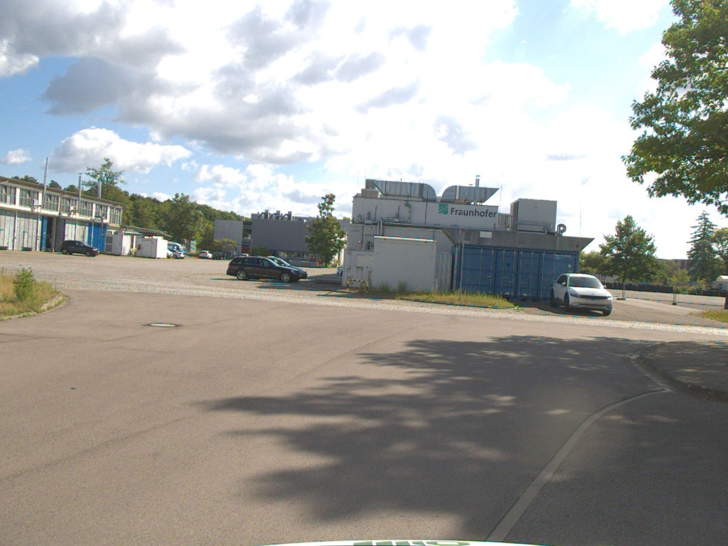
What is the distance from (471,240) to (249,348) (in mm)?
26723

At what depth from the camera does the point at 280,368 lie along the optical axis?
961 cm

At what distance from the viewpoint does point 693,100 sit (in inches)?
727

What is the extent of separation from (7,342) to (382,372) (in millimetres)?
5280

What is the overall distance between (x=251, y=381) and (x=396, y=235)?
3472 cm

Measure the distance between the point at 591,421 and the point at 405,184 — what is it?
36.4 meters

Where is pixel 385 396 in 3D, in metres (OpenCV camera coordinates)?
(0.24, 1.32, 8.19)

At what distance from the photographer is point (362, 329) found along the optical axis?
1506 centimetres

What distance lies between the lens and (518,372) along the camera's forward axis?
1050 cm

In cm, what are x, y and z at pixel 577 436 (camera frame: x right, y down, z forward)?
(203, 148, 697)

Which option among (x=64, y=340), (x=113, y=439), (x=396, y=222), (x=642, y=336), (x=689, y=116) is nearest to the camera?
(x=113, y=439)

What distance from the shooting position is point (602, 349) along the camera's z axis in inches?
579

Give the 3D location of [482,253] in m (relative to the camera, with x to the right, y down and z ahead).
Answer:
(5.95, -0.93, 36.81)

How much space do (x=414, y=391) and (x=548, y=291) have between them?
2934 centimetres

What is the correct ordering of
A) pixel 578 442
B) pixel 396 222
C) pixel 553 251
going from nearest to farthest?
pixel 578 442 < pixel 553 251 < pixel 396 222

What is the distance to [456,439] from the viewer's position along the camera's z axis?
21.0ft

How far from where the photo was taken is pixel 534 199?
140 feet

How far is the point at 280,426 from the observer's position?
252 inches

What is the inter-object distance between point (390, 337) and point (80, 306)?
8.35 metres

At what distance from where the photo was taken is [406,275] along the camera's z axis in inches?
1432

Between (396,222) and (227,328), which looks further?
(396,222)

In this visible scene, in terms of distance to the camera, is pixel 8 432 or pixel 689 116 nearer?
pixel 8 432
